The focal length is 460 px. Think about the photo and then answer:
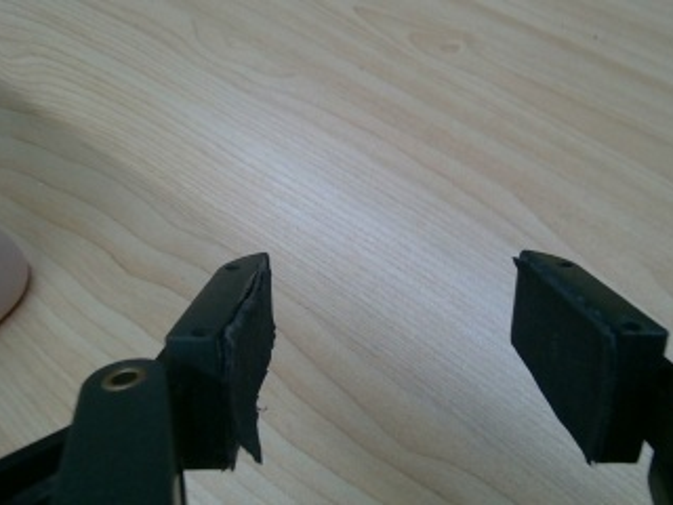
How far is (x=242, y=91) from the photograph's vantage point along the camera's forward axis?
23.9 centimetres

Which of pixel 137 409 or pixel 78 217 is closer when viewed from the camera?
pixel 137 409

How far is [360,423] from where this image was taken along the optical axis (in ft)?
0.53

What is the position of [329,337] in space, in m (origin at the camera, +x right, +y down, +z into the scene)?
(-0.003, 0.033, 0.176)

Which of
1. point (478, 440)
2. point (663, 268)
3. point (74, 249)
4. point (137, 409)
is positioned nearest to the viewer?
point (137, 409)

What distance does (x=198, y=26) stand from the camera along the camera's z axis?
0.27 m

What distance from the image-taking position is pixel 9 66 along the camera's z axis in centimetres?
26.3

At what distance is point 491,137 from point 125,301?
17.7 centimetres

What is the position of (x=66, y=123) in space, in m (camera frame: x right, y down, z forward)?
(-0.138, -0.066, 0.240)

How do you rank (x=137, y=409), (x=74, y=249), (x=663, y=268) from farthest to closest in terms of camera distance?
1. (x=74, y=249)
2. (x=663, y=268)
3. (x=137, y=409)

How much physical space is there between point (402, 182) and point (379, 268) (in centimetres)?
4.4

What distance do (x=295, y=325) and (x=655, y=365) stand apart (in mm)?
130

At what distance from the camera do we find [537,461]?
150 millimetres

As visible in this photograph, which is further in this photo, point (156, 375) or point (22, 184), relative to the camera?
point (22, 184)

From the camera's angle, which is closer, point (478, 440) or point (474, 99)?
point (478, 440)

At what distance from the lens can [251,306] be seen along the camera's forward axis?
0.09 metres

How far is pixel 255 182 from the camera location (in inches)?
8.35

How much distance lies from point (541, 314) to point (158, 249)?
162 millimetres

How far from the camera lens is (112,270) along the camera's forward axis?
7.80 inches

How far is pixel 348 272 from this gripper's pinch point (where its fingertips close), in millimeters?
76

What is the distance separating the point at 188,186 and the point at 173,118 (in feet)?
0.14

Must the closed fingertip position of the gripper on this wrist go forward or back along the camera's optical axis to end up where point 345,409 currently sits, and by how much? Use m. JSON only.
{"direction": "forward", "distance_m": 0.052}

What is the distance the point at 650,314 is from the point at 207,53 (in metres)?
0.25

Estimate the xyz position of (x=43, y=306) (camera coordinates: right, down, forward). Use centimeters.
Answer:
(-12.1, 2.2, 19.3)

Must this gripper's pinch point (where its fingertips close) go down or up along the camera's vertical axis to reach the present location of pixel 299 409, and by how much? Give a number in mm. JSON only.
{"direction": "down", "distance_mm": 50}

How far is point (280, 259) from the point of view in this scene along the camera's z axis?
0.19m

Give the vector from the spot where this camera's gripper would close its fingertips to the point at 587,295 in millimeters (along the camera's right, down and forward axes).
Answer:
(30, 1, -34)
